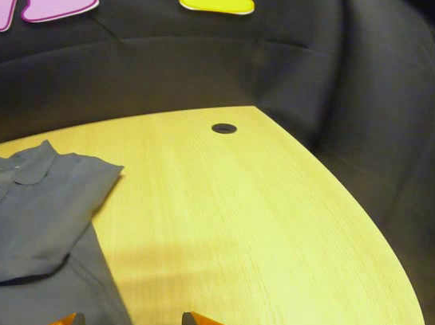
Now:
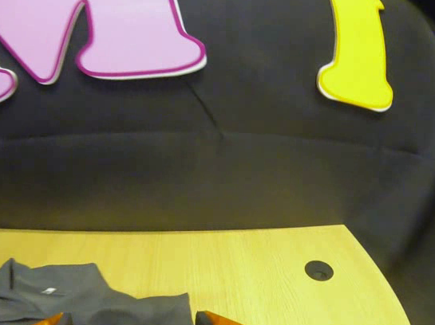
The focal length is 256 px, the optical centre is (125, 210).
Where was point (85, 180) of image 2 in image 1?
[35, 89]
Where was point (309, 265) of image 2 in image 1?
[215, 126]
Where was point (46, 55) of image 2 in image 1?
[2, 15]
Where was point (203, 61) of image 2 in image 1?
[97, 3]
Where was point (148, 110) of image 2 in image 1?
[69, 35]
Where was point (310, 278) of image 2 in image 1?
[216, 134]
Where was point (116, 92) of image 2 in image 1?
[48, 28]
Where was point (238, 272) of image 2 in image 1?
[154, 134]
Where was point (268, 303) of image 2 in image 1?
[177, 147]
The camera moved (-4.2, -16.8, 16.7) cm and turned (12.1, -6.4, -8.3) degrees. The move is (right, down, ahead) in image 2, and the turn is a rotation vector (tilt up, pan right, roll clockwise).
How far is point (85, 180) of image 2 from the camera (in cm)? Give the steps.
Same point in image 1: (35, 89)
Lens distortion: too large to triangulate
Depth by eye ≈ 41.1 cm
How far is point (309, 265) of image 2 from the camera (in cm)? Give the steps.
Same point in image 1: (215, 126)
Lens distortion: too large to triangulate
Depth by eye ≈ 34.1 cm
